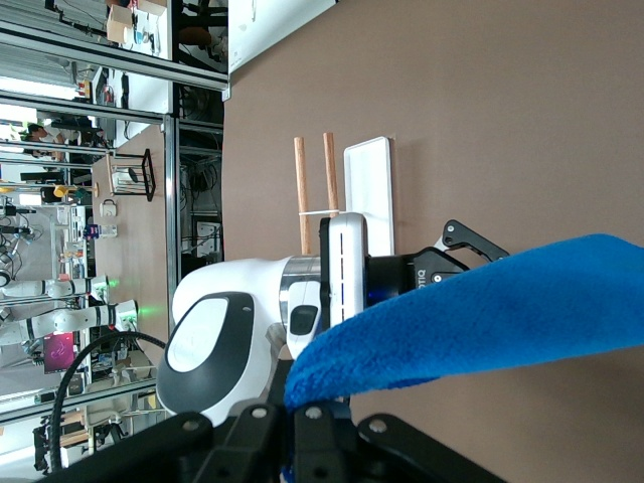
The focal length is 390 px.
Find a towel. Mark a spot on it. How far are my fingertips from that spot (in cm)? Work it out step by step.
Where the fingertips would meet: at (298, 384), depth ≈ 16.4 cm
Towel: at (557, 301), depth ≈ 13.6 cm
Ahead = object depth − fingertip depth = 13.6 − 16.4 = -2.8 cm
Right of the fingertips ≈ 9.3 cm
Down from the fingertips ≈ -3.9 cm
Distance = √(ahead² + right² + down²) = √((-2.8)² + 9.3² + (-3.9)²) = 10.5 cm
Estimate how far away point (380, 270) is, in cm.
31.0
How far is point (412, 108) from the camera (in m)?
0.608
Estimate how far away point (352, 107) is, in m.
0.718
